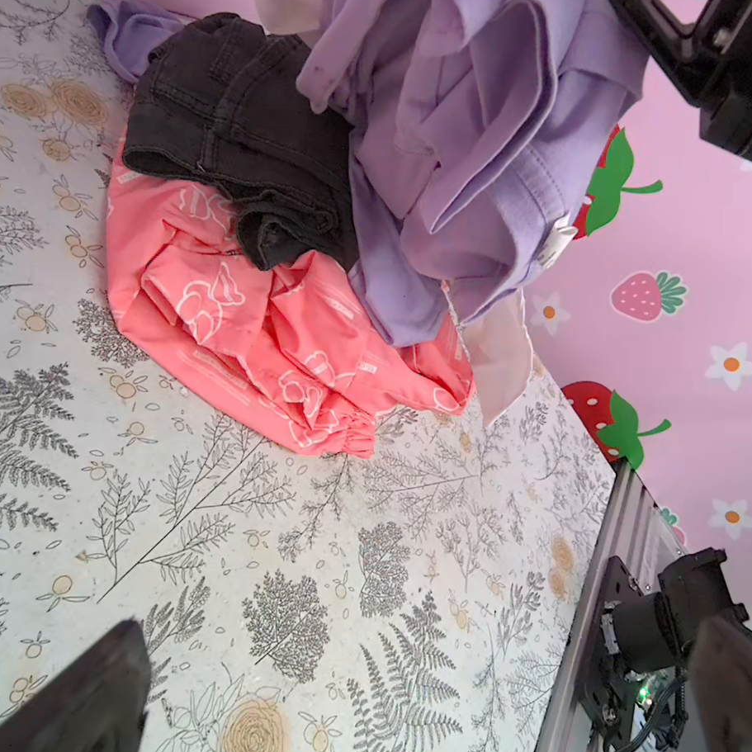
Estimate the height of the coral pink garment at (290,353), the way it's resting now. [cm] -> about 7.5 cm
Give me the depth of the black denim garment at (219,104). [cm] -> about 39.5 cm
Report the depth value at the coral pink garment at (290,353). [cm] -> about 39.5 cm
